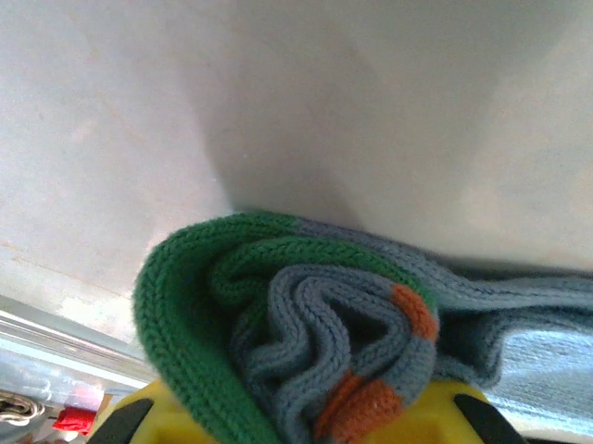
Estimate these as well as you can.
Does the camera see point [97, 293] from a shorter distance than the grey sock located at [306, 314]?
no
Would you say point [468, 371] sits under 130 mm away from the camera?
yes
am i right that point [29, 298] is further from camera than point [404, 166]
yes
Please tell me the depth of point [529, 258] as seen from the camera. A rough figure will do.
approx. 57 mm
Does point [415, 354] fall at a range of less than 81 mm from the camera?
yes
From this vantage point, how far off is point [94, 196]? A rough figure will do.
approx. 65 mm
